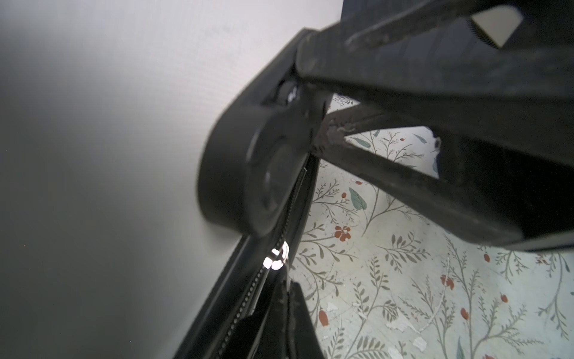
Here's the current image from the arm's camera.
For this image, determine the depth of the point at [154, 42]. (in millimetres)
About 36 mm from the camera.
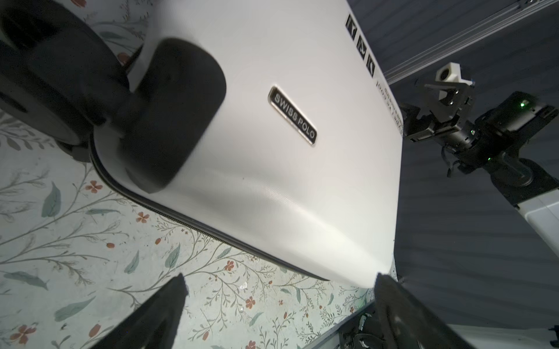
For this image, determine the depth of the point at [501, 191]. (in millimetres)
About 338 mm from the camera.
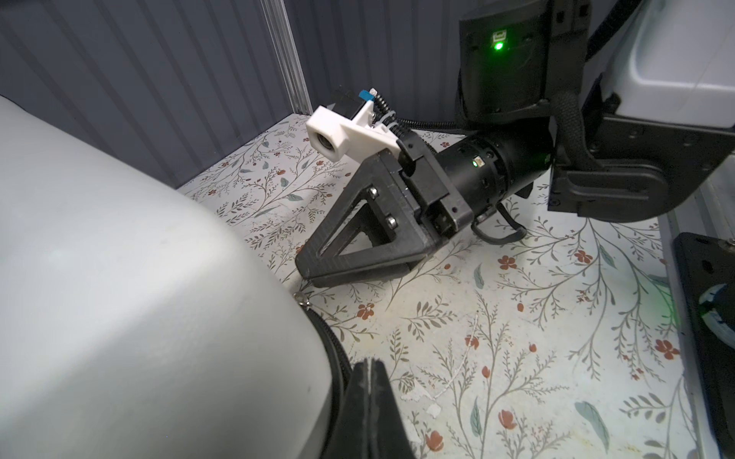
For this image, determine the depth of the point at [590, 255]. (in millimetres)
About 277 mm from the camera.
